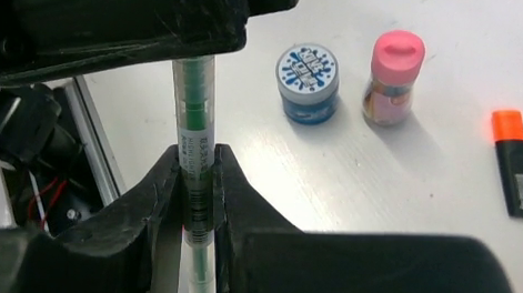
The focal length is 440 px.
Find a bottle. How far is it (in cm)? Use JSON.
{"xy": [398, 56], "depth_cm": 37.0}
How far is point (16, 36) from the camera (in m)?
0.120
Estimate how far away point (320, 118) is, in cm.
47.4
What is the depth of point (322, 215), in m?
0.440
